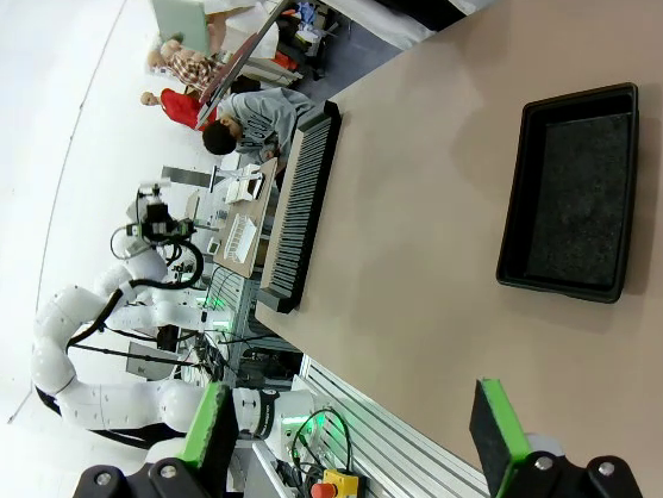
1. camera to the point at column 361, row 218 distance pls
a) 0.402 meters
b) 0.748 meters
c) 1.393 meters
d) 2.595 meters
b
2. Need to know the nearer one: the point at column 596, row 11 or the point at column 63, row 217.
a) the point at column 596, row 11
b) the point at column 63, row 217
a
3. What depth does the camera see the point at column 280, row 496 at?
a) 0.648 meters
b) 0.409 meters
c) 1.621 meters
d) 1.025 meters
d
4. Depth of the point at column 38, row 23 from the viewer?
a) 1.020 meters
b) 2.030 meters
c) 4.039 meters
c
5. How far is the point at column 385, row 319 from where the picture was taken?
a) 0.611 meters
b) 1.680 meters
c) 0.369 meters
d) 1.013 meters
a
